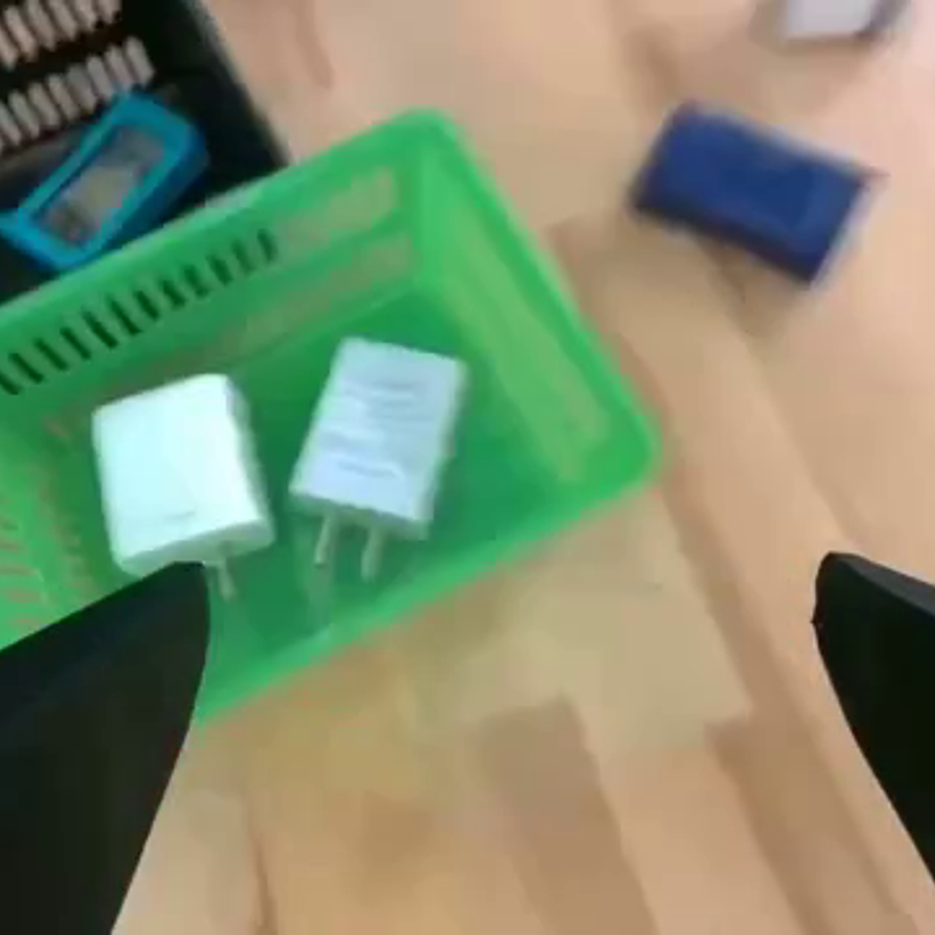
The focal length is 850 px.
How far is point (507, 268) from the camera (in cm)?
20.6
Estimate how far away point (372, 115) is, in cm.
28.6
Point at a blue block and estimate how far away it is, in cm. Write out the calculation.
Pixel: (733, 183)
Endpoints: (655, 148), (844, 230)
Span in the image = sqrt((844 - 655)^2 + (230 - 148)^2) = 206 px
Physical span: about 5.9 cm
Distance = focal length * physical span / span in the image = 850 * 5.9 / 206 = 24.3 cm
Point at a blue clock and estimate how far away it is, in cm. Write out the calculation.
Pixel: (133, 167)
Endpoints: (39, 259), (180, 117)
Span in the image = sqrt((180 - 39)^2 + (259 - 117)^2) = 200 px
Physical span: about 6.3 cm
Distance = focal length * physical span / span in the image = 850 * 6.3 / 200 = 26.8 cm
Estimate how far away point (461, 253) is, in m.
0.231
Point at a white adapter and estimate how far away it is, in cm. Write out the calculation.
Pixel: (185, 510)
Endpoints: (104, 510), (262, 475)
Span in the image = sqrt((262 - 104)^2 + (510 - 475)^2) = 162 px
Physical span: about 4.0 cm
Distance = focal length * physical span / span in the image = 850 * 4.0 / 162 = 21.0 cm
